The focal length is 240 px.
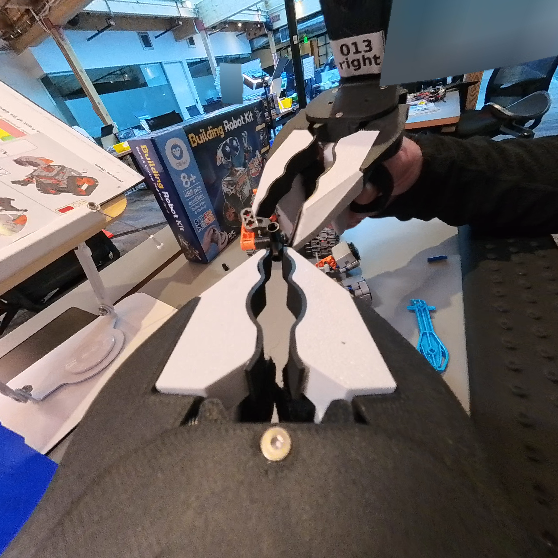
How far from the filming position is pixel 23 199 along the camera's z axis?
0.856 ft

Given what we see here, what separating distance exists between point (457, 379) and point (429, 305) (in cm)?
9.1

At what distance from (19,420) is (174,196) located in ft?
1.123

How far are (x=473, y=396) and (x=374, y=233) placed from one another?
289mm

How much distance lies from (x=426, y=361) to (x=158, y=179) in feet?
1.382

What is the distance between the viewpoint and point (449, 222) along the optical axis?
0.302 meters

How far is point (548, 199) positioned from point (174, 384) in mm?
378

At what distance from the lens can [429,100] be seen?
171.8cm

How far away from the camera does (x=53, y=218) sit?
0.266 meters

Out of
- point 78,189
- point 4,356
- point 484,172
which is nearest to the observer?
point 484,172

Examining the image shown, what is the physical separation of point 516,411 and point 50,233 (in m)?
0.437

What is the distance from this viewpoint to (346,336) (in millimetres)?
78

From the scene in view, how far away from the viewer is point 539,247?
0.298m

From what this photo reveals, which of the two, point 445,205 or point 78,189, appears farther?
point 78,189

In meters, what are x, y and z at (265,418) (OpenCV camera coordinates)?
(-0.013, 0.131, 0.231)

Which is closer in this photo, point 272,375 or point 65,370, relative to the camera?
point 272,375

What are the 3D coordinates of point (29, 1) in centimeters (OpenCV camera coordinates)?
(-440.4, -488.7, 418.3)

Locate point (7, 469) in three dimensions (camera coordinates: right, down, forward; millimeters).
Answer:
(-198, 138, 178)

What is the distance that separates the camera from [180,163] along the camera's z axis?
382mm

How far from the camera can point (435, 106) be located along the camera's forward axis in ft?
5.162

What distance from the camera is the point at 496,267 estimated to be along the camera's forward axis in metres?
0.287

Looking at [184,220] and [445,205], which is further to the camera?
[184,220]

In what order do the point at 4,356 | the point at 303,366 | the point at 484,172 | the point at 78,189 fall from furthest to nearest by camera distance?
the point at 4,356 > the point at 78,189 > the point at 484,172 > the point at 303,366
